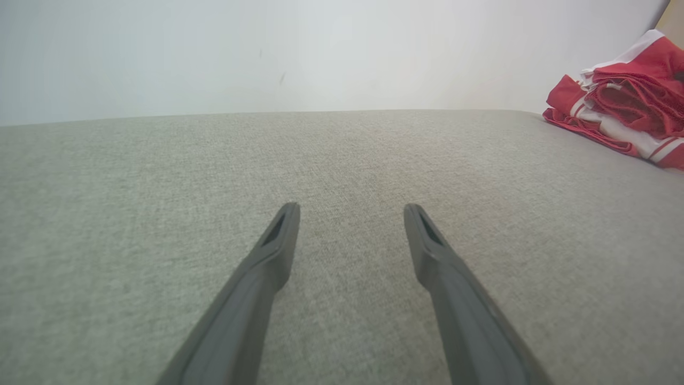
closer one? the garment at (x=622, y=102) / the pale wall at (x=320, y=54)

garment

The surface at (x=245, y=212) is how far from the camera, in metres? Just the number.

0.113

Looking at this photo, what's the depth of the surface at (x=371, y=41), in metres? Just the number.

0.457

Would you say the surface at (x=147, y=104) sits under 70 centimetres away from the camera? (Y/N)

Y.

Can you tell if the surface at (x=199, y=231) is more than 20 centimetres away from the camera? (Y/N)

N.

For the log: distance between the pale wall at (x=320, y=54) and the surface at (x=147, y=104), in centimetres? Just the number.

27.0

